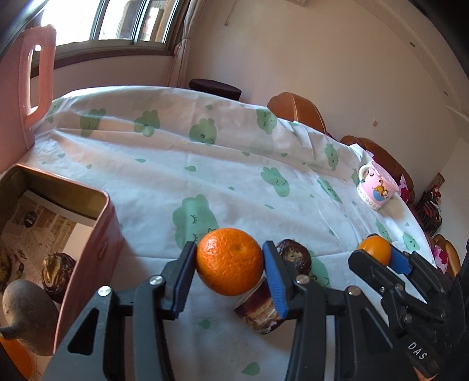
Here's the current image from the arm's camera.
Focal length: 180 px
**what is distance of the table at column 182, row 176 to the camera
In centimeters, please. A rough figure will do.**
20

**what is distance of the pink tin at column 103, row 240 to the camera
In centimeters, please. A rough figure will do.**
9

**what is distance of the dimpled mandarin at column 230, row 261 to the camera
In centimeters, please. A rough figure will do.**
10

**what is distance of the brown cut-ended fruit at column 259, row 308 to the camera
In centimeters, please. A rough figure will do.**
10

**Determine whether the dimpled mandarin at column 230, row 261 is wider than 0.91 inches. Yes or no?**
Yes

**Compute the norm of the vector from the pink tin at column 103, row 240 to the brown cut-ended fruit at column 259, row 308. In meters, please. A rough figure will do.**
0.11

